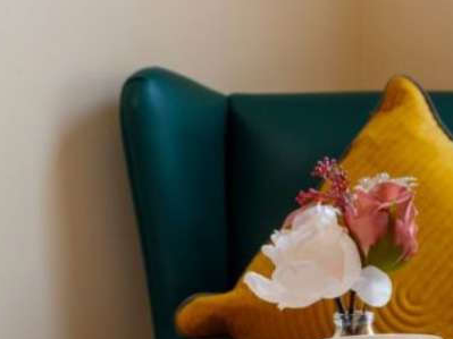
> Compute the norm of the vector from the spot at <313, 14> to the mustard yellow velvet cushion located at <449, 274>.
Straight-line distance, the spot at <313, 14> to the mustard yellow velvet cushion located at <449, 274>: 78 centimetres.
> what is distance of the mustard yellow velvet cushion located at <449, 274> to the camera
From where the picture was taken, the mustard yellow velvet cushion located at <449, 274> is about 265 centimetres away.
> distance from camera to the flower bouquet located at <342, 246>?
From the viewpoint of this photo, the flower bouquet located at <342, 246> is 189 centimetres away.
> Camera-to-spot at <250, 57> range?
Along the camera's viewing axis, the spot at <250, 57> is 322 centimetres out.
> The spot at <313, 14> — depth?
Seen from the camera, the spot at <313, 14> lies at a depth of 331 centimetres.
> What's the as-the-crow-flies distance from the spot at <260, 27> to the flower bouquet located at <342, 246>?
The distance of the spot at <260, 27> from the flower bouquet located at <342, 246> is about 138 centimetres.
